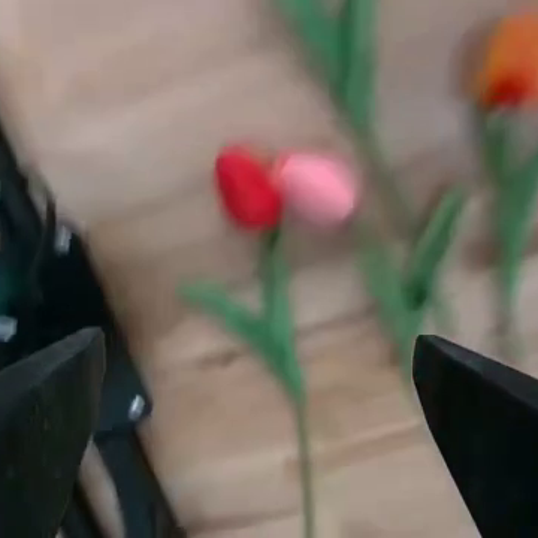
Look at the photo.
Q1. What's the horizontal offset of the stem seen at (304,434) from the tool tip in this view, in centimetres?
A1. Right 4.1 centimetres

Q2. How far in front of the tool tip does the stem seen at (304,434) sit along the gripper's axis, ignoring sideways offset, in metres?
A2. About 0.160 metres

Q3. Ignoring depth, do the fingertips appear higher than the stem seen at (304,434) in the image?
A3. Yes

